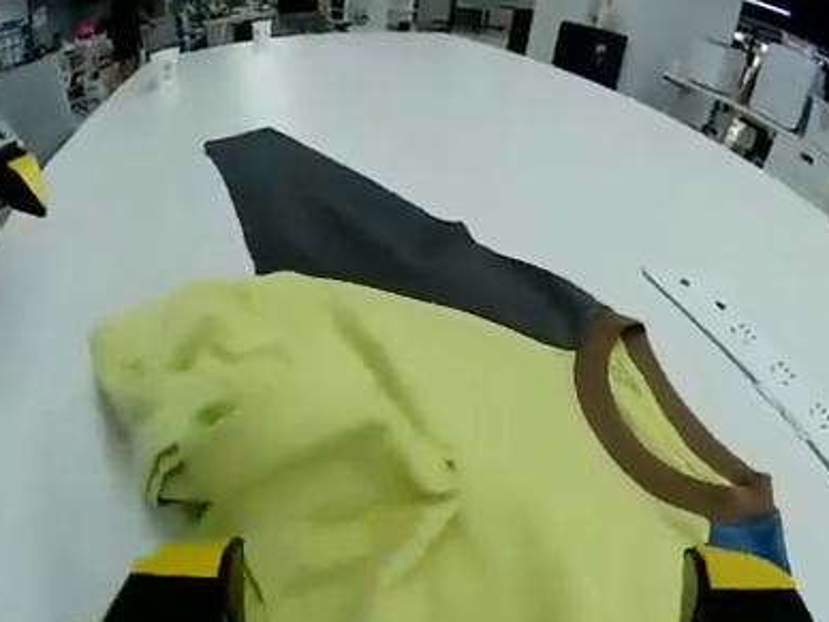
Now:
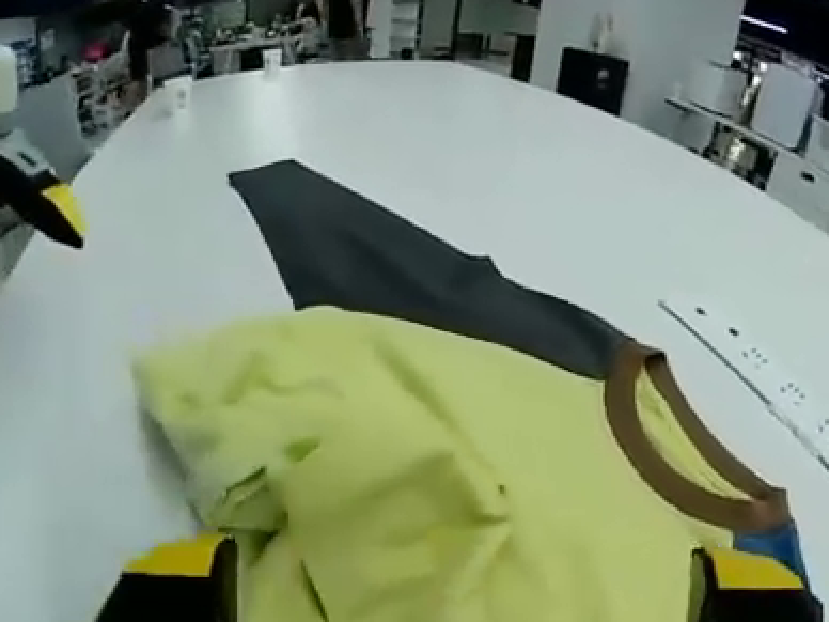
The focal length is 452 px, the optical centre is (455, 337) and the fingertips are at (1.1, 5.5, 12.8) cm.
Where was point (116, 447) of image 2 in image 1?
[79, 425]
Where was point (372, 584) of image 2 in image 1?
[304, 562]
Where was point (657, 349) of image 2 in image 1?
[635, 320]
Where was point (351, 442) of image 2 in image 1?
[281, 410]
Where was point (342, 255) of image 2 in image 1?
[312, 221]
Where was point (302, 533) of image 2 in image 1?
[231, 505]
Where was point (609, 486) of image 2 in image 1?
[577, 466]
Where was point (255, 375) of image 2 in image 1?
[206, 340]
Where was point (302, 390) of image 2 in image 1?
[254, 356]
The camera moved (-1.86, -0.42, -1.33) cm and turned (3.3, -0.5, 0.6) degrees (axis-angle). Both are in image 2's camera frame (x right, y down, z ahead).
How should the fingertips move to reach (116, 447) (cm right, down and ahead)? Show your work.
In image 1: (79, 425)
Lens distortion: too large to triangulate
Depth: about 18.1 cm
Right of the camera: about -17.6 cm
Down from the camera: about 5.7 cm
From the fingertips = (right, down, depth) - fingertips = (-17.6, 5.7, 18.1) - (1.1, 5.5, 12.8) = (-18.7, 0.2, 5.3) cm
Between the fingers? no
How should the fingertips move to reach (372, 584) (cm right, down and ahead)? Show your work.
In image 1: (304, 562)
Lens distortion: too large to triangulate
Depth: about 14.9 cm
Right of the camera: about -3.1 cm
Down from the camera: about 9.2 cm
From the fingertips = (right, down, depth) - fingertips = (-3.1, 9.2, 14.9) - (1.1, 5.5, 12.8) = (-4.2, 3.7, 2.1) cm
Between the fingers? no
